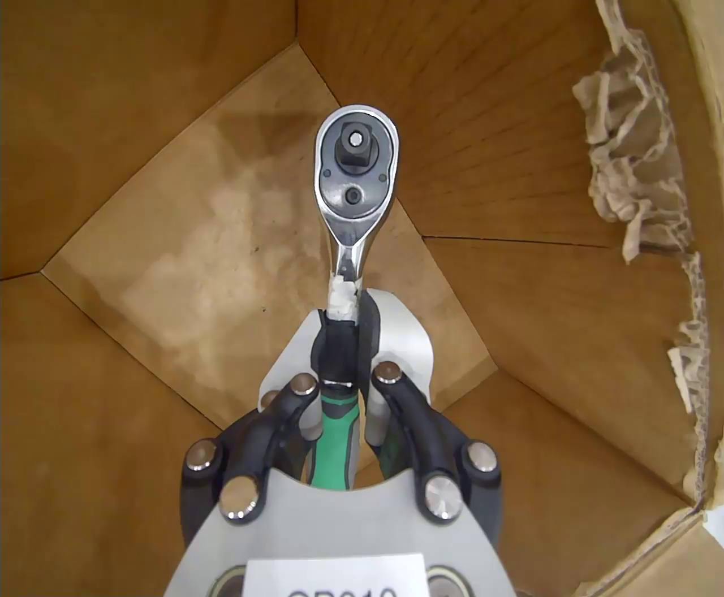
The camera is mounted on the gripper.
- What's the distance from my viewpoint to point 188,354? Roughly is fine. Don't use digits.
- Twenty centimetres
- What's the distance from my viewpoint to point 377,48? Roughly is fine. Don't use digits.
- Eleven centimetres
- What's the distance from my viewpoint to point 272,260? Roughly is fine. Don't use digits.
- Nineteen centimetres
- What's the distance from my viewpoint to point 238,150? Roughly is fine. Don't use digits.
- Seventeen centimetres
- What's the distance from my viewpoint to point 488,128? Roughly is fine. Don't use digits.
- Nine centimetres
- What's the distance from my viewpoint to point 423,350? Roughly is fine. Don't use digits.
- Nine centimetres
